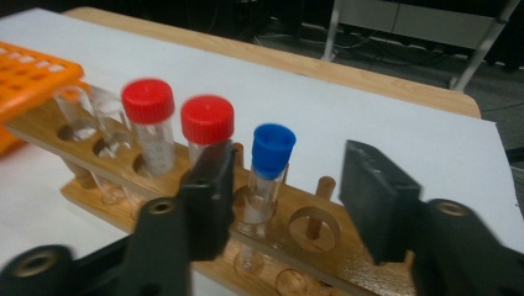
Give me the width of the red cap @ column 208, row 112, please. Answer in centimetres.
I'd put it at 1.9 centimetres.

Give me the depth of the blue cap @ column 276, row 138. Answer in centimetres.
About 10.4 centimetres.

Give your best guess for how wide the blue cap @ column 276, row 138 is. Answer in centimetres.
roughly 1.4 centimetres

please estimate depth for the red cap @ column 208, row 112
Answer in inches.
The red cap @ column 208, row 112 sits about 4.0 inches away.

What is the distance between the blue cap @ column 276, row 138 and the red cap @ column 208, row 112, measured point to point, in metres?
Looks like 0.028 metres.

